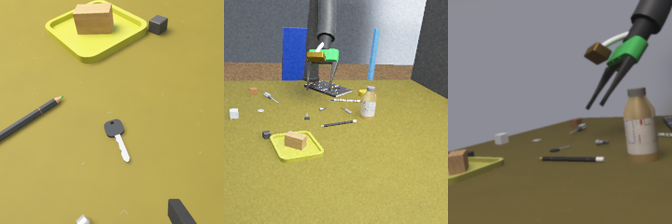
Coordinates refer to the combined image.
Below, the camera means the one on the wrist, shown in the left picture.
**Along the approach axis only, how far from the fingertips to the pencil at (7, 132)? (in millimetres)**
Around 132 mm forward.

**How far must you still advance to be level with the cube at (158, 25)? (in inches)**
8.8 in in the pointing direction.

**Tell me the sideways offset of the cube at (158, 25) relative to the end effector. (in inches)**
Just about 3.5 in right.

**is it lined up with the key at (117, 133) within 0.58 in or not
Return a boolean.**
False

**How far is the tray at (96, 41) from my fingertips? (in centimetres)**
Around 27.7 cm to the tray at (96, 41).

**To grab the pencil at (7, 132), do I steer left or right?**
left

